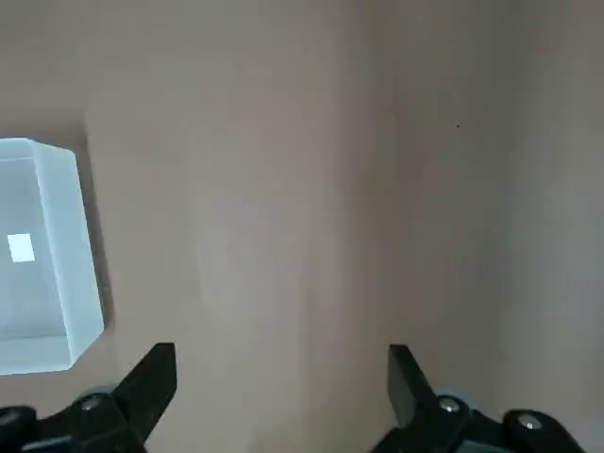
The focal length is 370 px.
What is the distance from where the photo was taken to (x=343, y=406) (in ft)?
2.080

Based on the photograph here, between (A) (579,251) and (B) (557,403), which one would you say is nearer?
(A) (579,251)

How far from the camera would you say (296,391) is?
63.0 centimetres

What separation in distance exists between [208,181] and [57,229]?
223 millimetres

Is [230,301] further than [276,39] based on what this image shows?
Yes

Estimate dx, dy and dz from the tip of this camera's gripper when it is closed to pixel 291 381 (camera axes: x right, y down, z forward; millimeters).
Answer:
(-13, 207, 471)

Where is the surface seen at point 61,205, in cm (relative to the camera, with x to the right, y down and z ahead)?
(-35.4, -3.9, 53.2)

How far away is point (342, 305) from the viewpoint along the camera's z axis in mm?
607

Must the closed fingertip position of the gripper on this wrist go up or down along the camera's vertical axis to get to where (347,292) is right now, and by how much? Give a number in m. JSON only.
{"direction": "down", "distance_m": 0.049}

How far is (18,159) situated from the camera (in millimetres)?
572

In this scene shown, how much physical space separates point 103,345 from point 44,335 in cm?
10.1

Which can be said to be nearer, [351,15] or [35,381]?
[351,15]

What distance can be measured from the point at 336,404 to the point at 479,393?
0.250 meters

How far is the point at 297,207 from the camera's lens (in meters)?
0.583

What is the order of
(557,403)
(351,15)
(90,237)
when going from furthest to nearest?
(557,403) → (90,237) → (351,15)

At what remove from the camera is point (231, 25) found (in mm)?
544

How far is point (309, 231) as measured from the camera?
1.933 feet

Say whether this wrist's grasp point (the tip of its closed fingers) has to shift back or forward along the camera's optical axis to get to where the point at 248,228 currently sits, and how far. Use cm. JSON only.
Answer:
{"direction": "forward", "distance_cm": 43.2}

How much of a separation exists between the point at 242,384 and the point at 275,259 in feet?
0.752

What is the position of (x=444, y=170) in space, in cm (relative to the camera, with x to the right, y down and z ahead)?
(22.1, -9.7, 57.4)

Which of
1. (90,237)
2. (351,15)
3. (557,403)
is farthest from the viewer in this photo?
(557,403)

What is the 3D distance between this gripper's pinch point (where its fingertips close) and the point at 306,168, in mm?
445

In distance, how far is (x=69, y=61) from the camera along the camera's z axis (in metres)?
0.551

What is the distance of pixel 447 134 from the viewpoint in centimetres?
56.6

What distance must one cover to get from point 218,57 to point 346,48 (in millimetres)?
194

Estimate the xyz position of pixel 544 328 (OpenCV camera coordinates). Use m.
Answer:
(0.405, 0.164, 0.611)

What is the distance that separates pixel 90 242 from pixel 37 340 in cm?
19.3
